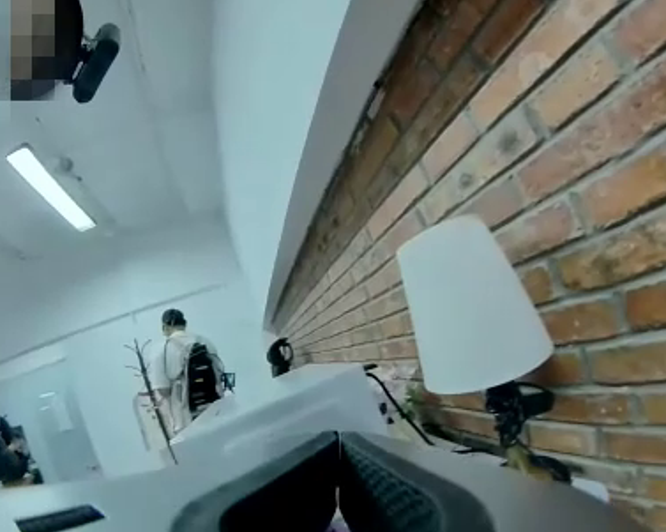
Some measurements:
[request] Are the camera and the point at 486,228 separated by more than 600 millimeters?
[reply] no
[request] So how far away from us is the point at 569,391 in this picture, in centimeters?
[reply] 26.1 centimeters
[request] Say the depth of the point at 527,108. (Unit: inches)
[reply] 10.1 inches
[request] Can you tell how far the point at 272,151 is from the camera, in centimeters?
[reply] 72.5 centimeters
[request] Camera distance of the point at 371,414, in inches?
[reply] 14.3 inches
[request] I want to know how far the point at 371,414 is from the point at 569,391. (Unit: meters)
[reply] 0.287 meters
